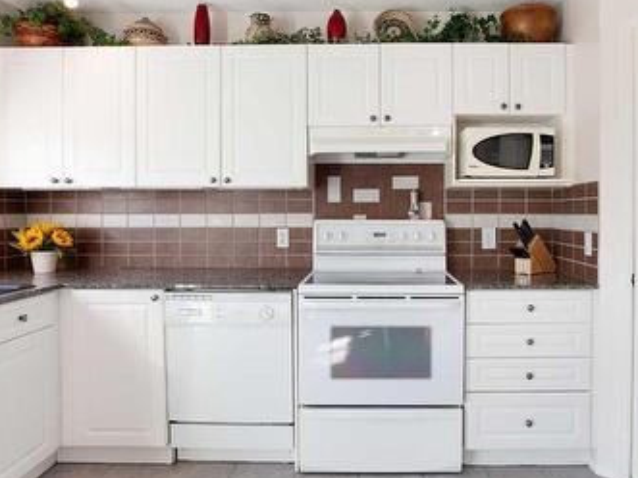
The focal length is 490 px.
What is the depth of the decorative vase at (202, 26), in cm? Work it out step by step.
Edges: (201, 3), (201, 45)
True size: about 23.0 cm
Apparent size = 45 - 3 = 42 px
Distance from the camera = focal length * true size / apparent size = 490 * 23.0 / 42 = 268.3 cm
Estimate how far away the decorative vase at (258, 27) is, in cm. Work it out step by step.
Edges: (258, 12), (258, 42)
True size: about 16.8 cm
Apparent size = 42 - 12 = 30 px
Distance from the camera = focal length * true size / apparent size = 490 * 16.8 / 30 = 274.4 cm
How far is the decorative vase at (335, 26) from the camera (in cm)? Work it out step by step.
Edges: (336, 9), (336, 43)
True size: about 18.4 cm
Apparent size = 43 - 9 = 34 px
Distance from the camera = focal length * true size / apparent size = 490 * 18.4 / 34 = 265.2 cm
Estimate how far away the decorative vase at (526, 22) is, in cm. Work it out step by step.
Edges: (499, 22), (561, 22)
True size: about 32.3 cm
Apparent size = 561 - 499 = 62 px
Distance from the camera = focal length * true size / apparent size = 490 * 32.3 / 62 = 255.3 cm
